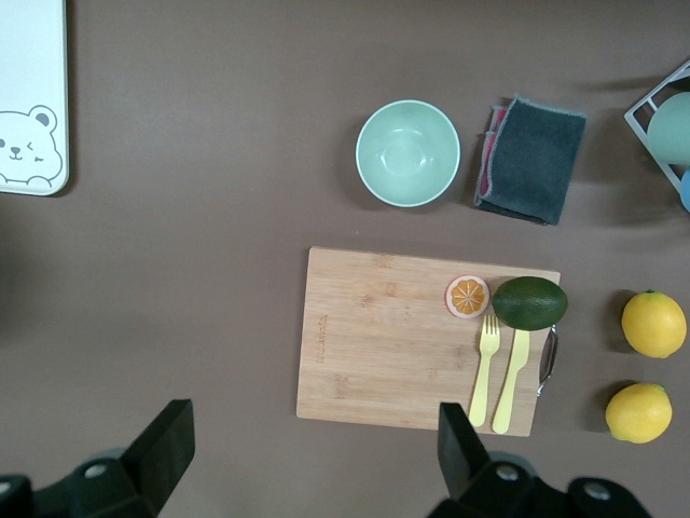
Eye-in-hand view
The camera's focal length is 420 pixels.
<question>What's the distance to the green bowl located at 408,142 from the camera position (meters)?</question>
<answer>0.511 meters</answer>
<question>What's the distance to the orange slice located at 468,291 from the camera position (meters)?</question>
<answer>0.539 meters</answer>
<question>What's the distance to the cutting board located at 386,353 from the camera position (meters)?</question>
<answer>0.559 meters</answer>
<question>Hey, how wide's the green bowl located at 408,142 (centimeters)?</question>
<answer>12.0 centimeters</answer>
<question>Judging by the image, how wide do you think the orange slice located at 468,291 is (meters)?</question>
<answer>0.056 meters</answer>
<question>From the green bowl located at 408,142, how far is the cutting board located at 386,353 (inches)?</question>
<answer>10.8 inches</answer>
